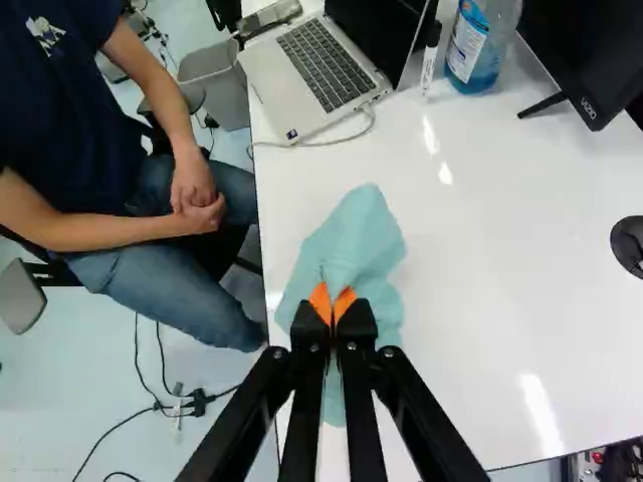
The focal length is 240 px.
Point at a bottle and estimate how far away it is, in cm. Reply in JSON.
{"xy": [485, 25], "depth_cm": 31.4}
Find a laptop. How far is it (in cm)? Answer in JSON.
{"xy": [340, 59], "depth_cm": 46.6}
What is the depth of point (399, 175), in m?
0.379
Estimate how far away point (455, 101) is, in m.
0.405
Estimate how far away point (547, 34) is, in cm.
33.1
